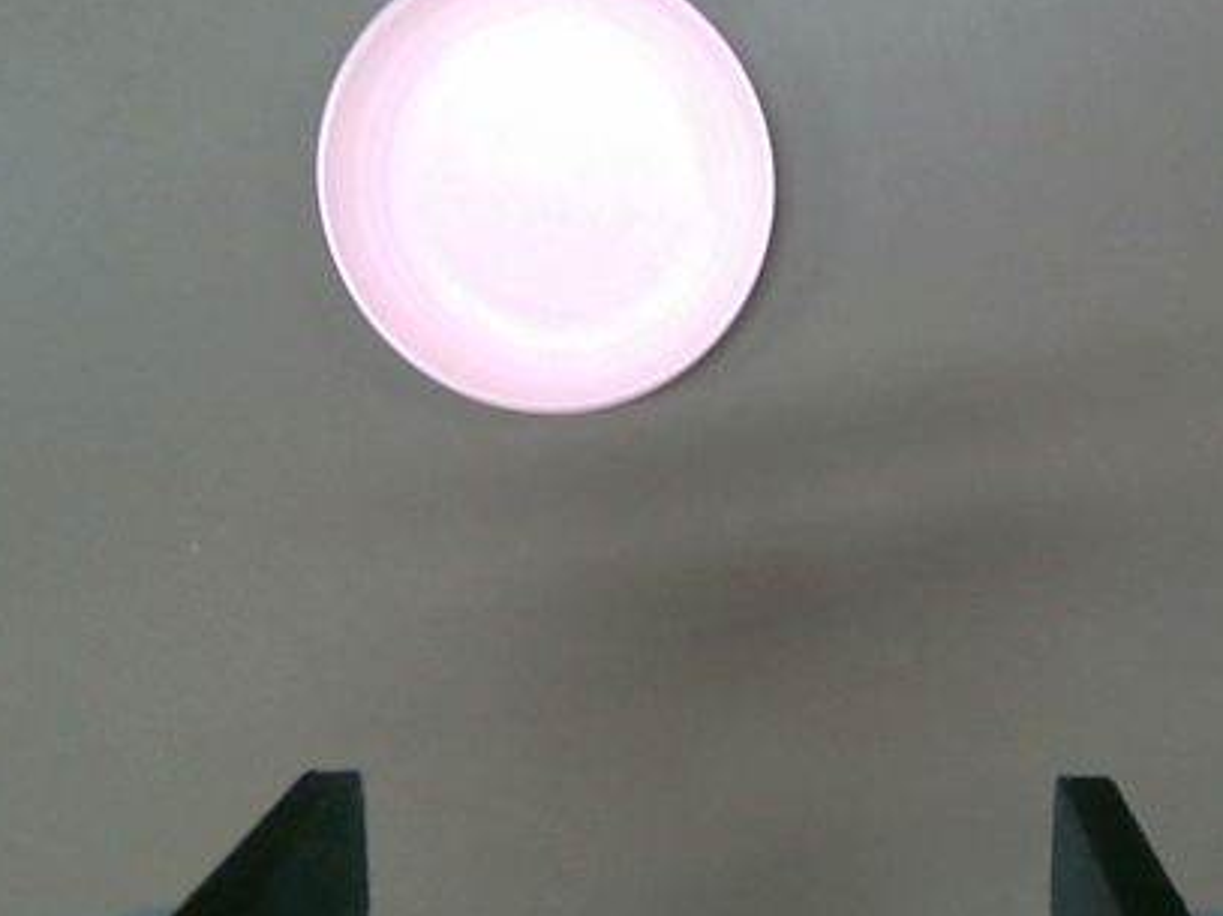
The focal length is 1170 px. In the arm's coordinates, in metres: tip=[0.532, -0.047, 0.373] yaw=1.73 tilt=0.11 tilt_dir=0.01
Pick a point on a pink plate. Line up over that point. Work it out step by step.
Pink plate: pixel (545, 175)
Where the gripper would land: (778, 333)
Gap right in the image ≈ -0.102 m
Gap up in the image ≈ 0.073 m
Image right, in the arm's axes = (cos(yaw), sin(yaw)) = (cos(1.73), sin(1.73)) = (-0.159, 0.987)
Image up, in the arm's axes = (-sin(yaw), cos(yaw)) = (-0.987, -0.159)
Move = gap right × image right + gap up × image up = -0.102 × (-0.159, 0.987) + 0.073 × (-0.987, -0.159) = (-0.056, -0.112) m
Goal = tip + move = (0.532, -0.047) + (-0.056, -0.112) = (0.476, -0.159) m
Length of the move = √((-0.056)² + (-0.112)²) = 0.125 m
Lined up to begin with (within 0.02 m)? 0.125 ≥ 0.02, so no
